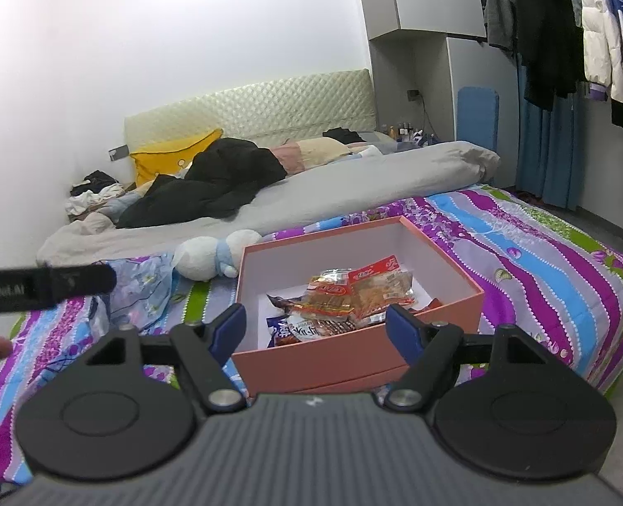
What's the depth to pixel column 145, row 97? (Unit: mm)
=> 1788 mm
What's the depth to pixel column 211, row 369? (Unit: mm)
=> 69 mm
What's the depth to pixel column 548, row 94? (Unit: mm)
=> 1048 mm
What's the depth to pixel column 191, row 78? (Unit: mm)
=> 1810 mm
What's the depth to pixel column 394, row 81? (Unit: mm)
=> 2035 mm
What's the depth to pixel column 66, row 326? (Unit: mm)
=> 600 mm
